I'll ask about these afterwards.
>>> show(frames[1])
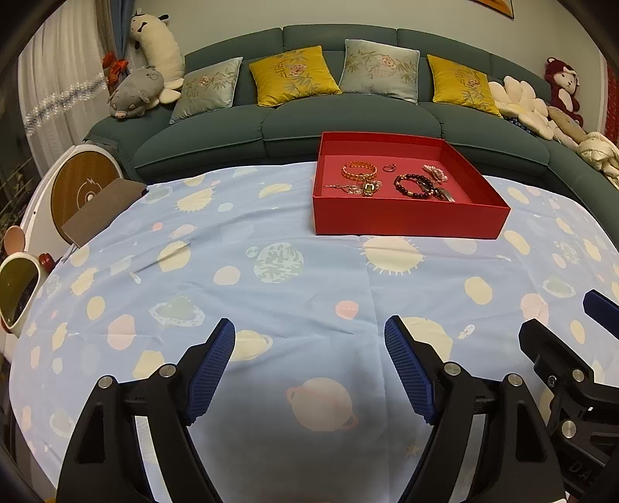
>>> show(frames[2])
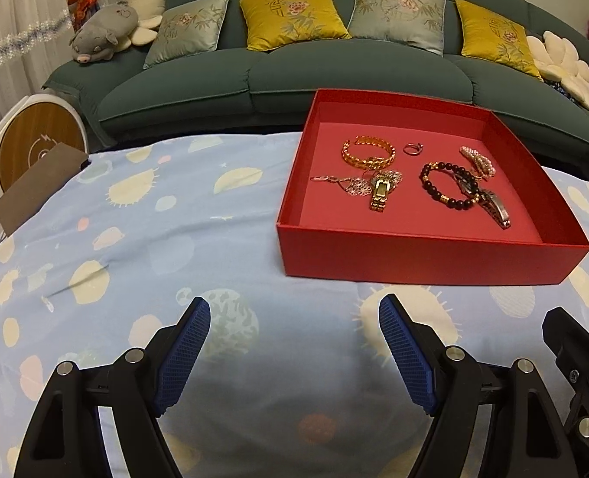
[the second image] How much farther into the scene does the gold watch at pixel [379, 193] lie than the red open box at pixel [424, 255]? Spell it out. Seven centimetres
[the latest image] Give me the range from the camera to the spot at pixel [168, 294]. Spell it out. Eighteen centimetres
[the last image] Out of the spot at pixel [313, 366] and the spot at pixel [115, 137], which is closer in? The spot at pixel [313, 366]
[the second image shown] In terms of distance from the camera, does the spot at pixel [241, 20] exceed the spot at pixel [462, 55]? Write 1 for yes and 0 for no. 1
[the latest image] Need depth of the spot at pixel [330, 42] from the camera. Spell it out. Seventy-eight centimetres
